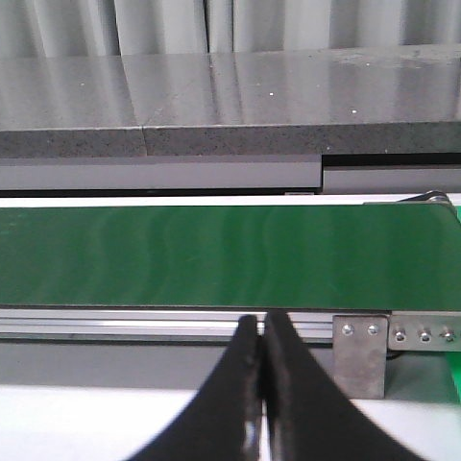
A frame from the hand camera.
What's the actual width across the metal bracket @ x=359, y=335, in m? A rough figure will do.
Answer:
about 0.03 meters
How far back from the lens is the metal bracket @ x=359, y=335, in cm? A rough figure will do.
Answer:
about 30 centimeters
